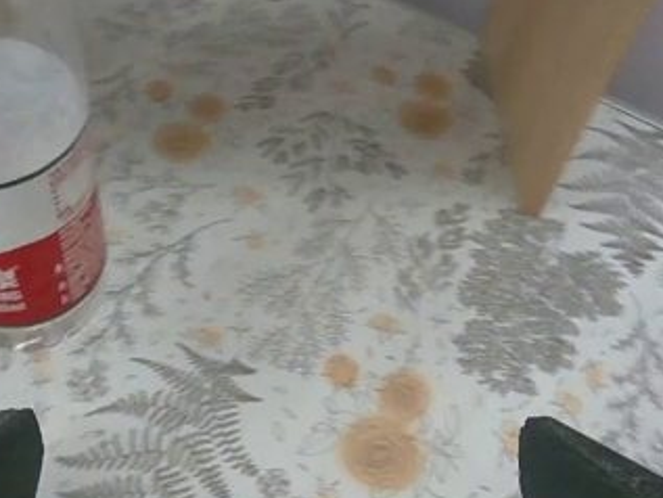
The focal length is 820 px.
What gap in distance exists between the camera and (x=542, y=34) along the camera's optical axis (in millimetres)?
564

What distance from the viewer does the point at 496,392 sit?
48.1 cm

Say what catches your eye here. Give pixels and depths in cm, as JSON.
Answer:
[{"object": "desk", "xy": [344, 348], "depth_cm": 48.6}, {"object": "red label", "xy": [9, 268], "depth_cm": 23.6}]

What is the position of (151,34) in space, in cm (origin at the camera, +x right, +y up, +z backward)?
(-14.1, 16.6, -65.1)

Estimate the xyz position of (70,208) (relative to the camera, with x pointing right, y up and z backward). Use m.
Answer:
(-0.076, 0.012, -0.237)

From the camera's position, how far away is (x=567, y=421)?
0.475 m

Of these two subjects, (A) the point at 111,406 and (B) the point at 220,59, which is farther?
(B) the point at 220,59

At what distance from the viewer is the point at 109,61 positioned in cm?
62.4

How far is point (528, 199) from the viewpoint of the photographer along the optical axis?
1.879 feet

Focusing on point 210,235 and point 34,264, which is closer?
point 34,264

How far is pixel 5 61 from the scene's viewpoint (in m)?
0.205

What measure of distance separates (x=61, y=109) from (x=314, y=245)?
0.319 meters

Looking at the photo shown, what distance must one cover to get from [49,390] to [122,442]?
0.173 ft

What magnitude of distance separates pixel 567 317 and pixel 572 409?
6.8 centimetres

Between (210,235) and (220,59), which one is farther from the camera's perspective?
(220,59)

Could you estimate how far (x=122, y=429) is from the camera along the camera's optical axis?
431mm

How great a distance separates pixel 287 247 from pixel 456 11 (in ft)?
0.996

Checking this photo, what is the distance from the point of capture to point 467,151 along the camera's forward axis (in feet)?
2.009
